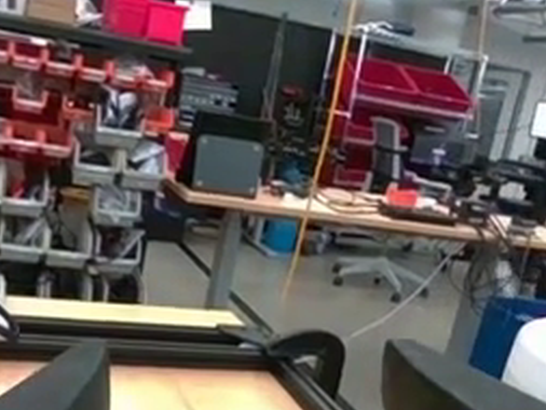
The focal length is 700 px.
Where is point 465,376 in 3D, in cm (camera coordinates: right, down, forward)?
(2.4, 2.2, 9.2)

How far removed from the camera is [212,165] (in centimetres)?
235.7

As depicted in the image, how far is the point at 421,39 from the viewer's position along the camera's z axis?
567.8 centimetres

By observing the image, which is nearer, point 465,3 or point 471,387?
point 471,387

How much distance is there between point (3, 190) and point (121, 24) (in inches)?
25.87

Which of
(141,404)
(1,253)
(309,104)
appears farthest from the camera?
(309,104)

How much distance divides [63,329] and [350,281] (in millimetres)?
3856

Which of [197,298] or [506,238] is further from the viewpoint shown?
[197,298]

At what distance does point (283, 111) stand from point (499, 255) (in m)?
2.376

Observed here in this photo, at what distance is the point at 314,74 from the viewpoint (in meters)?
5.345

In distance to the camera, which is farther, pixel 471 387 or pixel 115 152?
pixel 115 152

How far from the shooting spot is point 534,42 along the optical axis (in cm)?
567.3

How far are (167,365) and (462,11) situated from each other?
18.088 ft

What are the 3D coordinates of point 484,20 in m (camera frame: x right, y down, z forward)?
(1.563, -1.384, 5.602)

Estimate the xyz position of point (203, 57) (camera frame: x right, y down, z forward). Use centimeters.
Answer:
(-51.8, -106.4, 508.7)

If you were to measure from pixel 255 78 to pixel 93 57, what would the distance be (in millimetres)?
3030

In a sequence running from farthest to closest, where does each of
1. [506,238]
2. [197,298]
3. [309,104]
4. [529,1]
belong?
[529,1] > [309,104] > [197,298] > [506,238]

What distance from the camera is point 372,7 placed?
5.629 m

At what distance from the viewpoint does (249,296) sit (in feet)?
12.239

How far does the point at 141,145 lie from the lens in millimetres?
2287

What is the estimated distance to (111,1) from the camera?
7.354 feet

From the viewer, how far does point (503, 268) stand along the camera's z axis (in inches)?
125.00

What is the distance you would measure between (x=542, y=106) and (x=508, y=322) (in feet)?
9.707
